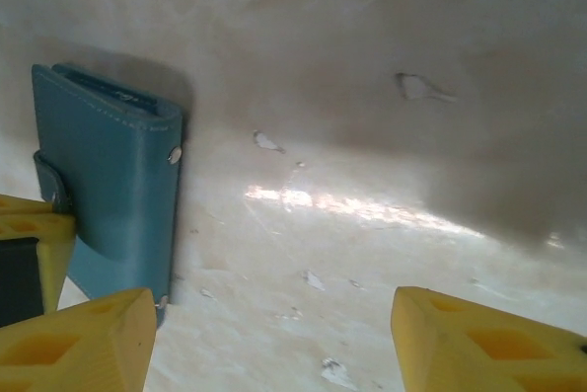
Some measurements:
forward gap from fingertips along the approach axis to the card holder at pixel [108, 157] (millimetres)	58
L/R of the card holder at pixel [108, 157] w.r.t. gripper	left
